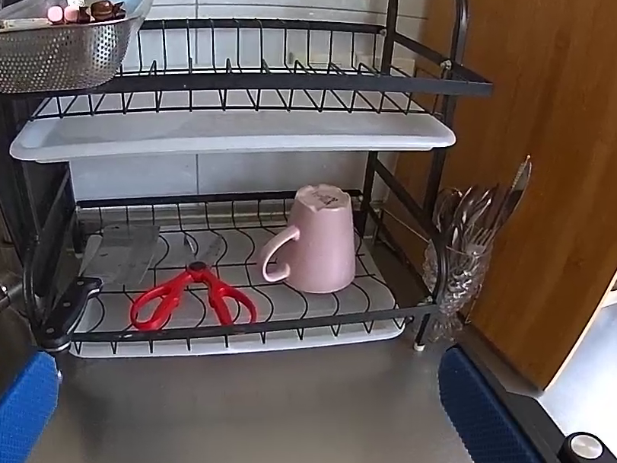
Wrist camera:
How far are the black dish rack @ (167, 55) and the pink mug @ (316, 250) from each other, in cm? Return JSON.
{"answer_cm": 29.6}
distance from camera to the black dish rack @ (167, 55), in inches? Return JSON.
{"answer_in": 21.6}
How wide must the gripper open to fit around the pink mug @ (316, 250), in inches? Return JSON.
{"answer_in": 3.8}
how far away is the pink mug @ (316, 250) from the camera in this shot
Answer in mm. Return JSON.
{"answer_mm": 505}
